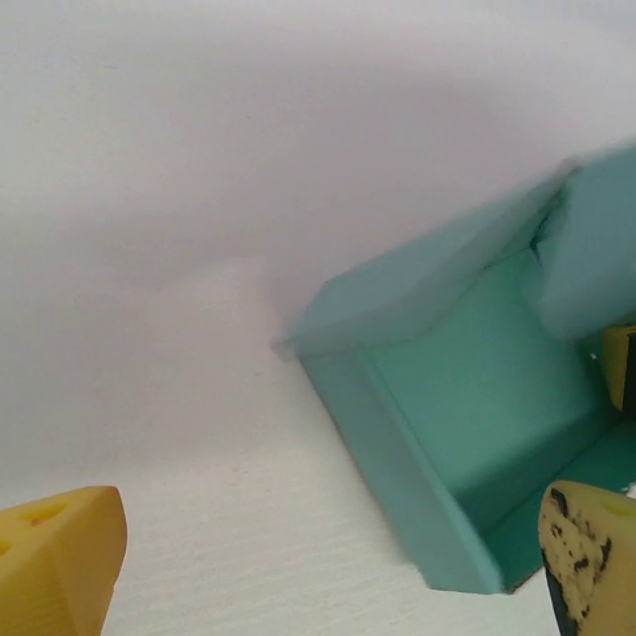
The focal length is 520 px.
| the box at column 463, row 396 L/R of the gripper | Right. |
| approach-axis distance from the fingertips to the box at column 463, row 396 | 5 in. |
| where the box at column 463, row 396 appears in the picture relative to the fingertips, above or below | Above. |
